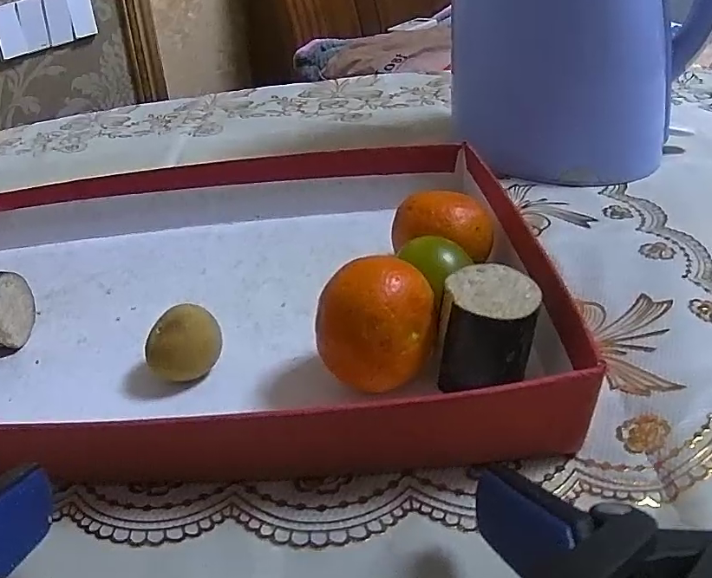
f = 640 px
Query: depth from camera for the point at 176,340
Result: It's roughly 222 mm from the lens.
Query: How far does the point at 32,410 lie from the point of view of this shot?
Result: Roughly 224 mm.
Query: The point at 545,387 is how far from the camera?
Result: Depth: 174 mm.
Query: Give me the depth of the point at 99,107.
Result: 1021 mm or so.
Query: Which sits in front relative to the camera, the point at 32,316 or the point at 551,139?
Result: That would be the point at 32,316.
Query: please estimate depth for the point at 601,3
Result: Its depth is about 334 mm.
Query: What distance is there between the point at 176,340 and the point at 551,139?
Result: My estimate is 261 mm.
